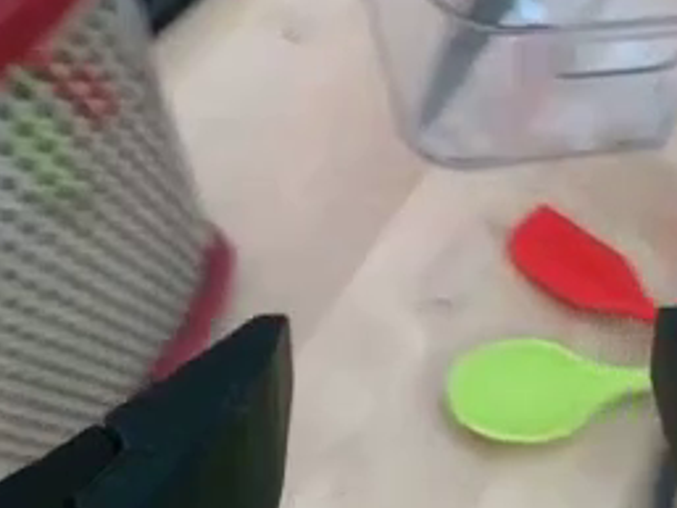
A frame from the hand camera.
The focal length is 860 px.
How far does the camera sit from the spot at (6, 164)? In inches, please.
Around 8 in
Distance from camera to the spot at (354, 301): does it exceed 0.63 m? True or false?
False
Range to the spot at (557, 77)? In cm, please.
Around 36 cm
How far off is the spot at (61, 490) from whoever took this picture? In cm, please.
Around 7 cm
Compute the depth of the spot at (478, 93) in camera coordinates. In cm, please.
Around 37 cm
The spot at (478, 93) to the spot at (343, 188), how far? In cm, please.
Around 8 cm
